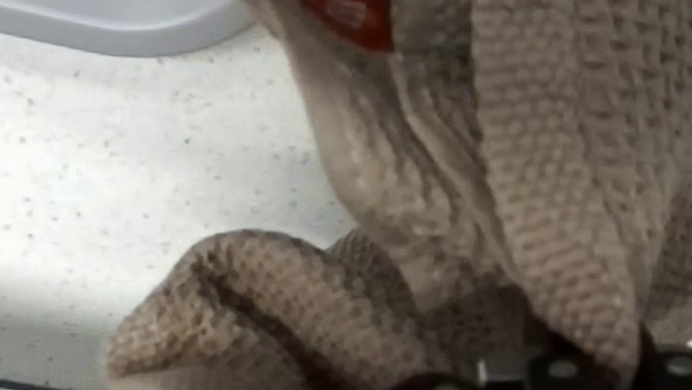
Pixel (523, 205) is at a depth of 5.3 in.
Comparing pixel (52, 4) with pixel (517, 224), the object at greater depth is pixel (52, 4).
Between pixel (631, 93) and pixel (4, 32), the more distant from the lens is pixel (4, 32).
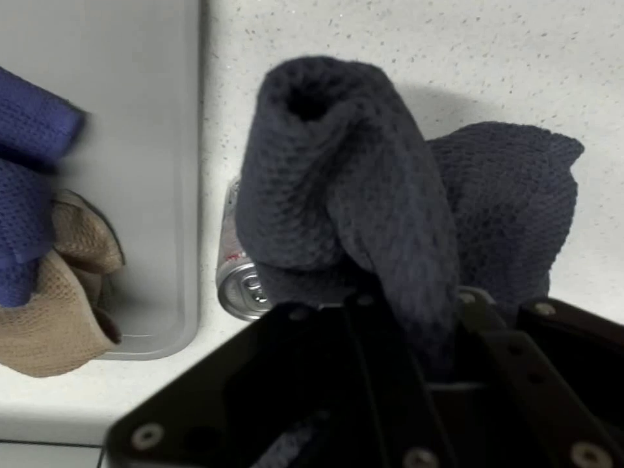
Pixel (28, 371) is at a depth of 15.7 in.
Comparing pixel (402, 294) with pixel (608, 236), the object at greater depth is pixel (608, 236).
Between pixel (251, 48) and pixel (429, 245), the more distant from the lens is pixel (251, 48).
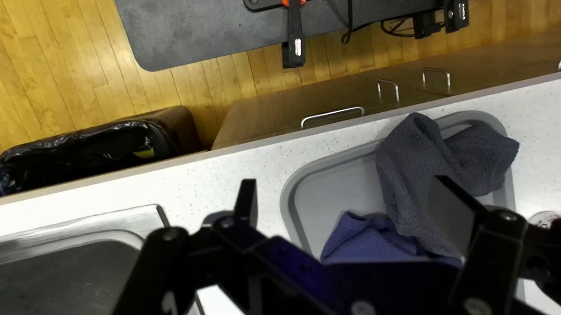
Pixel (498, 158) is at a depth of 15.1 in.
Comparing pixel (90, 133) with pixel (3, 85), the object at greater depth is pixel (3, 85).
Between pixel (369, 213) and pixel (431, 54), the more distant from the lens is pixel (431, 54).
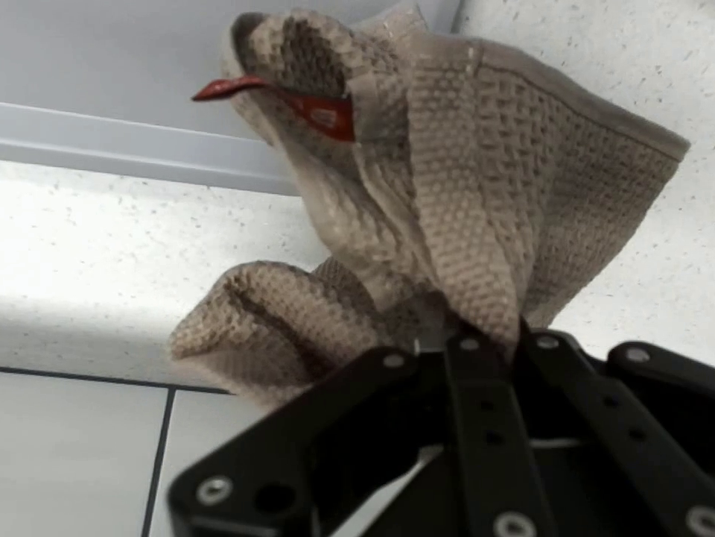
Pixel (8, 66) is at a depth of 9.3 in.
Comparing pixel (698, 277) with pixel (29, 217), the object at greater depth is pixel (698, 277).
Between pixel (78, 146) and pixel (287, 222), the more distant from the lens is pixel (287, 222).
